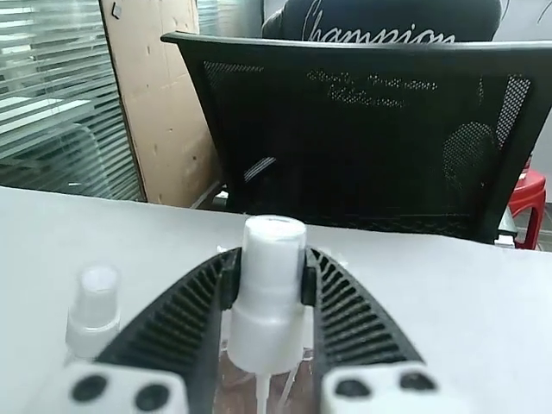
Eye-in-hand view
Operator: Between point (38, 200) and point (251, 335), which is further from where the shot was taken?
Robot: Point (38, 200).
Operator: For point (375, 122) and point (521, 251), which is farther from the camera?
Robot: Point (375, 122).
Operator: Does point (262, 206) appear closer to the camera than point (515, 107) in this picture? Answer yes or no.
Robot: No.
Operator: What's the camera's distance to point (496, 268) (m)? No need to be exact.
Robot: Approx. 0.41 m.
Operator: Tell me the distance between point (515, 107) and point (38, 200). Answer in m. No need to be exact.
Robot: Approx. 0.61 m.
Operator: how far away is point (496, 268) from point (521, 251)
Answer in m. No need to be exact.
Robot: Approx. 0.05 m.
